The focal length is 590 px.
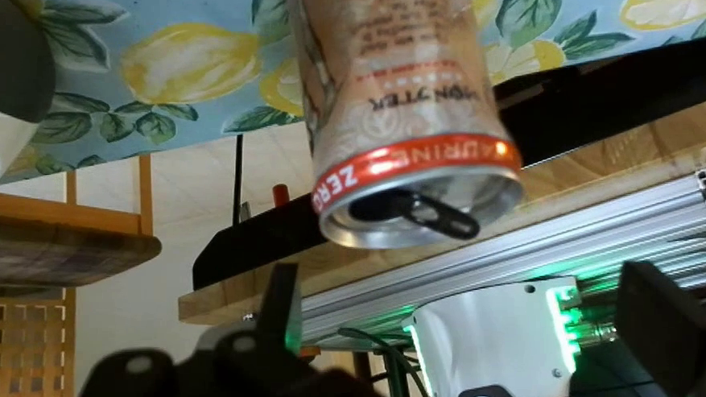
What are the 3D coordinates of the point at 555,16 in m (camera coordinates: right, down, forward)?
(0.116, -0.105, 0.343)

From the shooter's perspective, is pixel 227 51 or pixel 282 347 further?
pixel 227 51

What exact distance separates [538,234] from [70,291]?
1.74 m

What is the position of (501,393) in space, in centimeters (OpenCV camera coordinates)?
(13.1, 17.1, 51.6)

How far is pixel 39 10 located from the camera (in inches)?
10.88

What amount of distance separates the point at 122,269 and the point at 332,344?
3.767ft

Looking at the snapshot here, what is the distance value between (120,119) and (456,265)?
0.31 m

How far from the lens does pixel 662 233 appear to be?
0.45 metres

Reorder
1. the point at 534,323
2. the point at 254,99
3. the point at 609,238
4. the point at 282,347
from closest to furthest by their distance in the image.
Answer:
1. the point at 282,347
2. the point at 254,99
3. the point at 609,238
4. the point at 534,323

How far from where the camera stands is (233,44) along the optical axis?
32.1cm

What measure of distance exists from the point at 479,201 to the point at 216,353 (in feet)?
0.25

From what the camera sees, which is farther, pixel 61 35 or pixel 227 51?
pixel 227 51

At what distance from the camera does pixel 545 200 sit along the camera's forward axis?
0.46 m

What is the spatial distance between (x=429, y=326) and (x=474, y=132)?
1.520 feet

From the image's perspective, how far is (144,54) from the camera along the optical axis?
31.7cm

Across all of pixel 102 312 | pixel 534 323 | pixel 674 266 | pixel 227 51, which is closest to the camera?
pixel 227 51

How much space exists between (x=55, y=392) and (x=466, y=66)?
6.479ft

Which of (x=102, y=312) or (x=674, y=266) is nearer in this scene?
(x=674, y=266)

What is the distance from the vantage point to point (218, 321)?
661mm

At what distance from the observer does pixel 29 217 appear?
1375 millimetres

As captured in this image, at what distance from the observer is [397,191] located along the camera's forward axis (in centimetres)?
14.5

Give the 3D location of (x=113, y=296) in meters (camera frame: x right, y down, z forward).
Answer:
(-1.039, 0.426, 2.547)

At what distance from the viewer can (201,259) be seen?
0.66 meters
